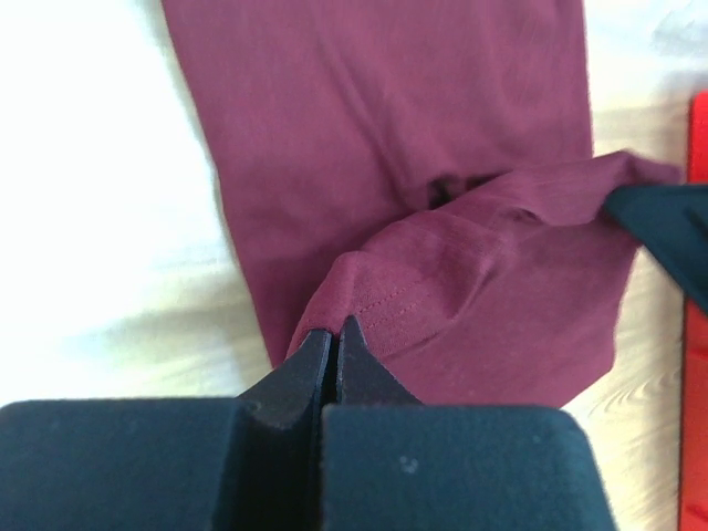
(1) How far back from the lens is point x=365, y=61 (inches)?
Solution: 8.1 in.
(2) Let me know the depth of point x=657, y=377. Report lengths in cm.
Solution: 35.0 cm.
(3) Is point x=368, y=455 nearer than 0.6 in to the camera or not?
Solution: No.
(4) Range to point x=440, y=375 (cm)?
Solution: 23.0 cm.
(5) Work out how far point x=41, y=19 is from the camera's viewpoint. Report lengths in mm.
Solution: 156 mm.
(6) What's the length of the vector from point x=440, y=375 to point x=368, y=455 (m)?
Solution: 0.207 m.
